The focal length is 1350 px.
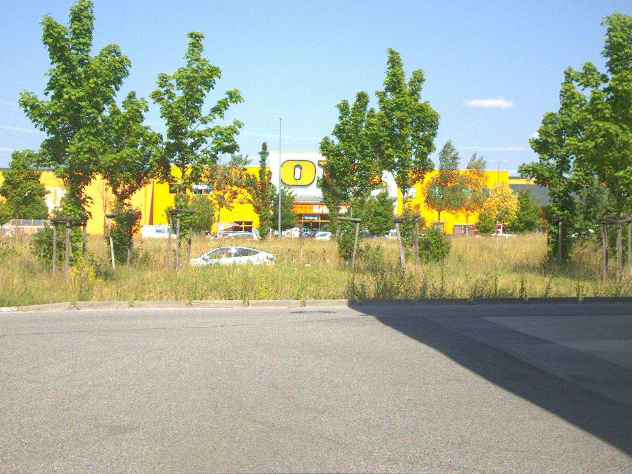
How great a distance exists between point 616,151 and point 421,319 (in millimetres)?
11421

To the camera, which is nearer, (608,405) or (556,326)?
(608,405)

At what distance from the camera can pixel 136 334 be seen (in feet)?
64.4

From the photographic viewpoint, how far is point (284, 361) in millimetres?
15278

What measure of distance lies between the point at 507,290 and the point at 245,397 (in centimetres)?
1618

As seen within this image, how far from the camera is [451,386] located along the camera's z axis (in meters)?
13.0

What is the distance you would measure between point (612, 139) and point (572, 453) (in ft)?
88.5

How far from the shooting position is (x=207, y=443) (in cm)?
951

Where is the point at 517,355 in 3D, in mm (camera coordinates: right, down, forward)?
(2348, 1376, 15784)

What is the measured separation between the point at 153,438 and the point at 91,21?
73.6 feet

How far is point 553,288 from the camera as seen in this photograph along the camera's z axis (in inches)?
1201

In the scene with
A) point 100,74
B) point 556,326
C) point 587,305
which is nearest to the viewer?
point 556,326

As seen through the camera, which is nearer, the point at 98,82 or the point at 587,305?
the point at 587,305

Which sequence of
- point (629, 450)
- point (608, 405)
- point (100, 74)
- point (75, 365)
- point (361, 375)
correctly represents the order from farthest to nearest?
1. point (100, 74)
2. point (75, 365)
3. point (361, 375)
4. point (608, 405)
5. point (629, 450)

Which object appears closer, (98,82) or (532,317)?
(532,317)

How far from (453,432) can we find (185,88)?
2509 cm

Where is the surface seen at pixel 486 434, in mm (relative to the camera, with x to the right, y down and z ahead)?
(1243, 1430, 9893)

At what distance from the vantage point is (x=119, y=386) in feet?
42.2

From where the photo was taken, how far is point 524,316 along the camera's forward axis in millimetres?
22528

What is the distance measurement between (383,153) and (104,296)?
1412 cm

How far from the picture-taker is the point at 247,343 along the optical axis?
1770 centimetres

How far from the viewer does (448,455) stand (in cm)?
897

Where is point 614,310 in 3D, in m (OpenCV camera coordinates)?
(5.44, 1.33, 24.68)
